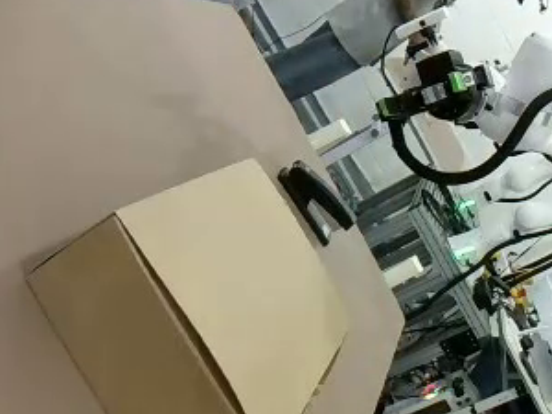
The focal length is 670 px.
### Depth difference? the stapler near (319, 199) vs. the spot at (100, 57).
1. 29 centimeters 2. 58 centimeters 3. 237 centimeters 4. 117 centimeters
1

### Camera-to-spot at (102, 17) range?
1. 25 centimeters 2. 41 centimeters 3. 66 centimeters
3

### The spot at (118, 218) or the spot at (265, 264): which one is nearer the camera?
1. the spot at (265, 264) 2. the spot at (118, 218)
2

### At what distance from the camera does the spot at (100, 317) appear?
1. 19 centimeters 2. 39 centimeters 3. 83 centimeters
2

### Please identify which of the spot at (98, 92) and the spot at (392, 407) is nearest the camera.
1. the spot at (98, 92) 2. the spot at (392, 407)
1

